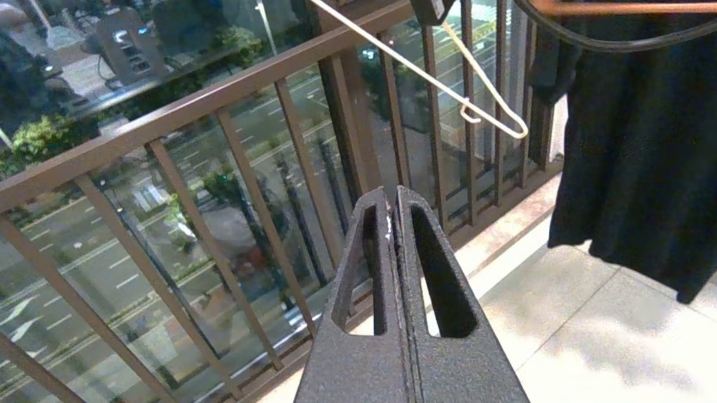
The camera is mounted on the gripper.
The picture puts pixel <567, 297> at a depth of 1.51 m.
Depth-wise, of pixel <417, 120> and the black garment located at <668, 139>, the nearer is the black garment located at <668, 139>.
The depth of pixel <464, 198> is 1.45 m.
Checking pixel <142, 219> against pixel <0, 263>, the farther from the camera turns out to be pixel <142, 219>.
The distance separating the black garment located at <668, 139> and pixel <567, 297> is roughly 0.81 m.
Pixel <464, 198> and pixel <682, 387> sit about 0.80 m from each other.
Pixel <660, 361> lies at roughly 1.31 m from the camera.
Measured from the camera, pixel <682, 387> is 1.24 m away.
